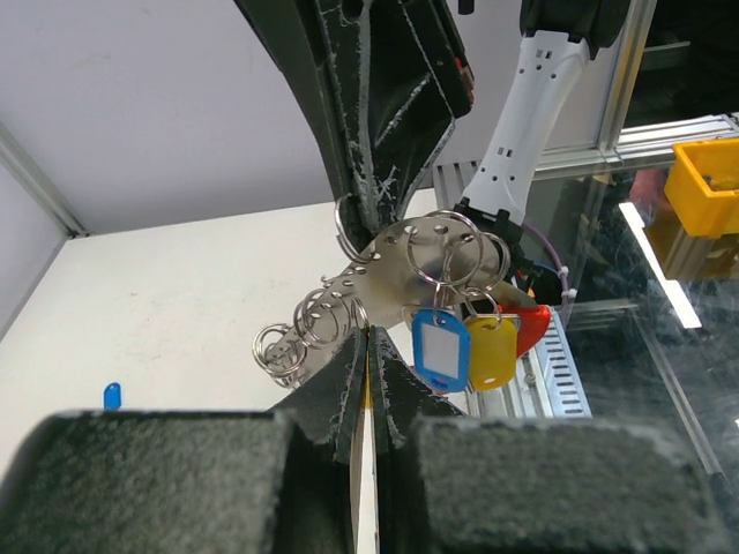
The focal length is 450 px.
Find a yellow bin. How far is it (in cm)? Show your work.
Pixel: (701, 189)
Edge pixels: (702, 141), (702, 236)
Size in pixels = 236 - 141 = 95 px
True size ≈ 12.9 cm
Depth = focal length × true size / size in pixels = 450 × 12.9 / 95 = 61.1 cm
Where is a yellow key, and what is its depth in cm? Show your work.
Pixel: (493, 335)
Edge pixels: (471, 352), (515, 352)
Size in pixels = 515 - 471 = 44 px
True size ≈ 1.4 cm
Depth = focal length × true size / size in pixels = 450 × 1.4 / 44 = 14.3 cm
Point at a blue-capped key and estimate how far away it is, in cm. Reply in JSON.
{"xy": [442, 343], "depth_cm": 14.8}
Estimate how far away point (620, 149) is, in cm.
75.3
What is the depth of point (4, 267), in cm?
75.8
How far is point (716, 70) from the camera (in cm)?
169.7
